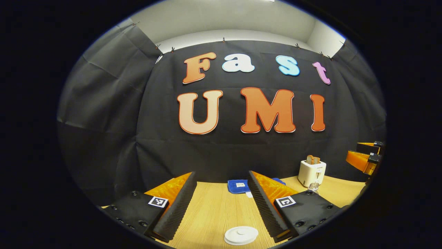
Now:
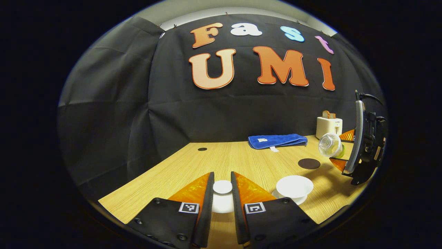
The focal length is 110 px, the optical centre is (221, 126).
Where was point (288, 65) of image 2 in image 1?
[275, 110]
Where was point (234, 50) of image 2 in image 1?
[221, 92]
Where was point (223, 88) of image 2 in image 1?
[206, 134]
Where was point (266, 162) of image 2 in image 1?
[236, 207]
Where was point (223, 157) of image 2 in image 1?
[199, 198]
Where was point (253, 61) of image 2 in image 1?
[239, 106]
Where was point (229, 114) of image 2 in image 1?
[210, 159]
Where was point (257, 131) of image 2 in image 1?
[238, 174]
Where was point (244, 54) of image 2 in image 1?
[231, 98]
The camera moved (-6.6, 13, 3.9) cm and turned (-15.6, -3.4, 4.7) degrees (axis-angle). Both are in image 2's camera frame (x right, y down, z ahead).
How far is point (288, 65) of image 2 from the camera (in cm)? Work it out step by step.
Match in image 1: (275, 110)
Lens distortion: too large to triangulate
Depth ~ 48.6 cm
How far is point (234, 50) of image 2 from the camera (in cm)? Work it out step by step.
Match in image 1: (221, 92)
Lens distortion: too large to triangulate
Depth ~ 52.9 cm
